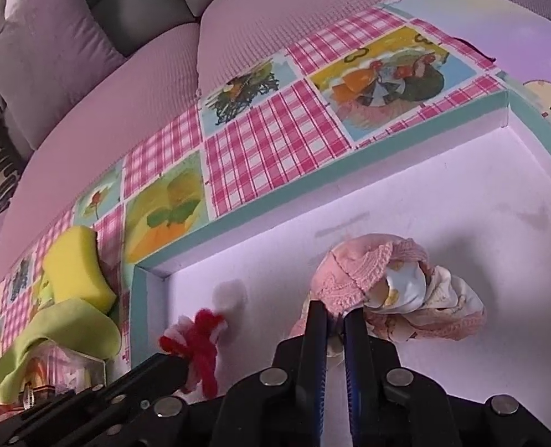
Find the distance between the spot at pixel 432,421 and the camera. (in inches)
2.3 in
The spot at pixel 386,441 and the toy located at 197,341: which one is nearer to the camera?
the spot at pixel 386,441
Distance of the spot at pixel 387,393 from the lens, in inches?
2.9 in
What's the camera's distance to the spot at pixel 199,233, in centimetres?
23.5 cm
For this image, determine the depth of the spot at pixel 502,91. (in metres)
0.158 m
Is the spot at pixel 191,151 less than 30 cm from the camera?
no
